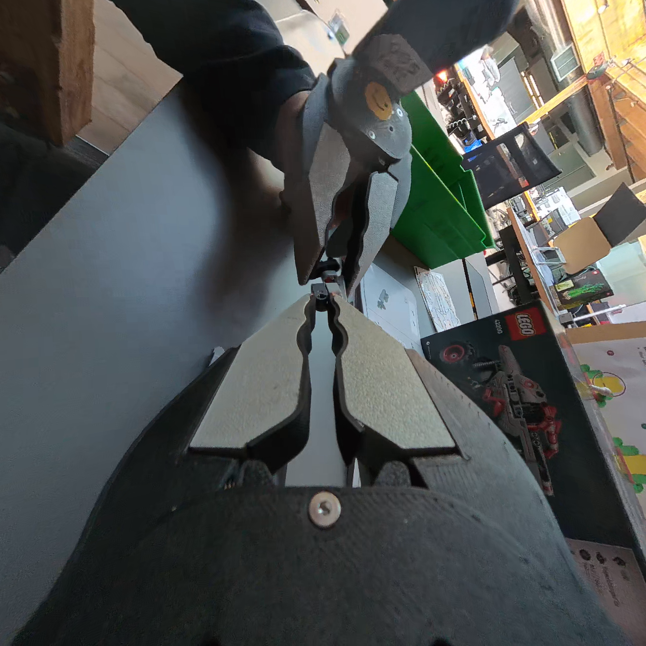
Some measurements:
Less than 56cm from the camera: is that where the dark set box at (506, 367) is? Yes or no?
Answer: Yes.
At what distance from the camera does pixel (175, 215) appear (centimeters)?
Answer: 20.1cm.
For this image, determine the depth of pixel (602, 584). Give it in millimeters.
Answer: 189mm.
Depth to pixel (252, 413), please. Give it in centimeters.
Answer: 7.2cm.
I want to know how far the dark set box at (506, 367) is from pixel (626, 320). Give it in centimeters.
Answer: 583.8cm.
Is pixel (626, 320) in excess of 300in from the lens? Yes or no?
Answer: No.
